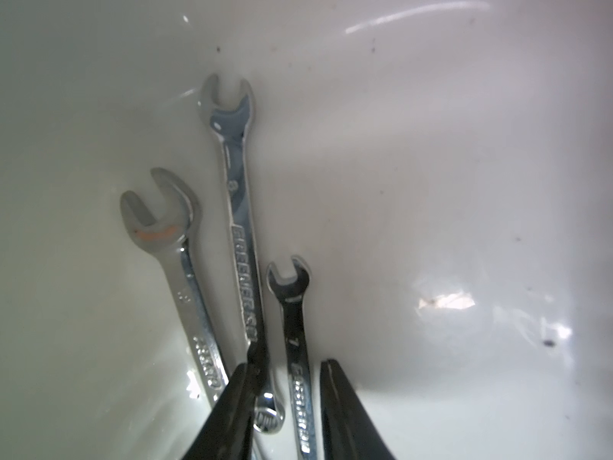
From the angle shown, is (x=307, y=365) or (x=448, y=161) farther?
(x=307, y=365)

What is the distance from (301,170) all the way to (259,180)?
13mm

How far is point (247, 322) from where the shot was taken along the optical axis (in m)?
0.087

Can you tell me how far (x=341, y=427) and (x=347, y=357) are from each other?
0.074 feet

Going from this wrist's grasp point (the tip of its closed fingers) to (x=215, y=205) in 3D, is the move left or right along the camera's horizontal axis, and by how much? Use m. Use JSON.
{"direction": "left", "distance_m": 0.023}

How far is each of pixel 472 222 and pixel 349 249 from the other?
0.033 m

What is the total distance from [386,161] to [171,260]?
0.245ft

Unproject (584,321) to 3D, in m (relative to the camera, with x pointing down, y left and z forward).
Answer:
(0.023, -0.074, 0.073)

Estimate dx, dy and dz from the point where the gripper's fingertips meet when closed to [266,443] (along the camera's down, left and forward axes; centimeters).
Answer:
(2.9, 1.0, 0.5)

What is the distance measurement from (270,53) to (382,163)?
0.130 feet

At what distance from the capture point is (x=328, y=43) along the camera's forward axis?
64 millimetres

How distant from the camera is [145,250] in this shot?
8.6 centimetres

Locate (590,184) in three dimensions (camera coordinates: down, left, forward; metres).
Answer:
(-0.010, -0.067, 0.065)

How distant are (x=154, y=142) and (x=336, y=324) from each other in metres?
0.079

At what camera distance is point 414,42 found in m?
0.062

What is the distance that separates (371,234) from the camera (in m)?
0.076

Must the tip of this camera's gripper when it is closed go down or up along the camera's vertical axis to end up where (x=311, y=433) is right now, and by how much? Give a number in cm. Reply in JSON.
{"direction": "down", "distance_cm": 2.1}

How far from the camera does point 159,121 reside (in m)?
0.074

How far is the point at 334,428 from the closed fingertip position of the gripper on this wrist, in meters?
0.024

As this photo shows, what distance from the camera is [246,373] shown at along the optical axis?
8.5 centimetres

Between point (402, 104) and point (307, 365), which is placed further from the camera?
point (307, 365)

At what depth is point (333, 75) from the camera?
6.6 centimetres

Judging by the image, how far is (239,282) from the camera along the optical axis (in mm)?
85

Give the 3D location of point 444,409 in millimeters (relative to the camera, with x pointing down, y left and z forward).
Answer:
(56, -45, 89)
